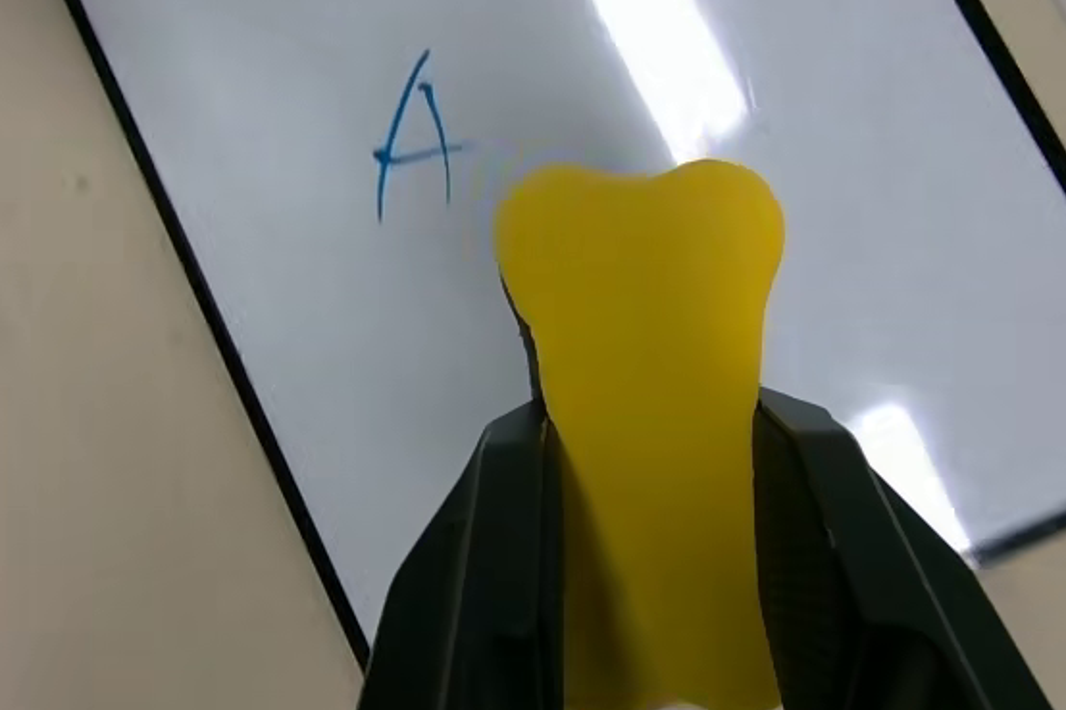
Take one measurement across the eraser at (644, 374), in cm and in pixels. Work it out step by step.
True size: about 6.3 cm
Edge pixels: (637, 176), (658, 707)
Size in pixels = sqrt((658 - 637)^2 + (707 - 176)^2) = 531 px
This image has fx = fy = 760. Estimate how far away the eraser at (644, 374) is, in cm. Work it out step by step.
Distance from the camera = focal length * true size / size in pixels = 760 * 6.3 / 531 = 9.0 cm
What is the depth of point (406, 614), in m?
0.064
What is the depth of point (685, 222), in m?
0.092
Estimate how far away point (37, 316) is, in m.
0.214
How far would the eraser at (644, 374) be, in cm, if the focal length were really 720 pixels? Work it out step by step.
Distance from the camera = focal length * true size / size in pixels = 720 * 6.3 / 531 = 8.5 cm
